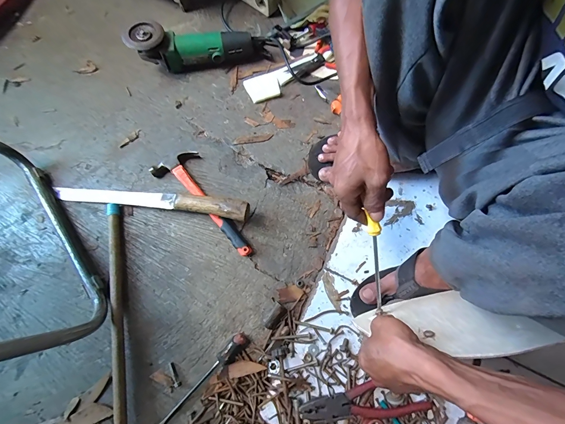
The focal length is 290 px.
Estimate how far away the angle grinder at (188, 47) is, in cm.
65.4
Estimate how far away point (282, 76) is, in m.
0.675
